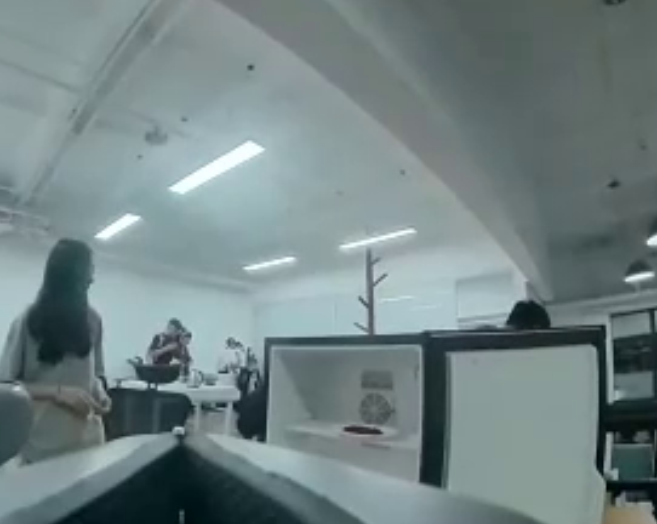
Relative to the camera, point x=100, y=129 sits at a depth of 125.5 inches.
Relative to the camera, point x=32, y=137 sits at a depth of 112.7 inches.
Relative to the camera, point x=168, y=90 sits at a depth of 117.4 inches.
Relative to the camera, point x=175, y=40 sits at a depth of 96.4 inches.
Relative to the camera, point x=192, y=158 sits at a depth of 161.2 inches.
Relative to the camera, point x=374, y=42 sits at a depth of 46.7 inches.
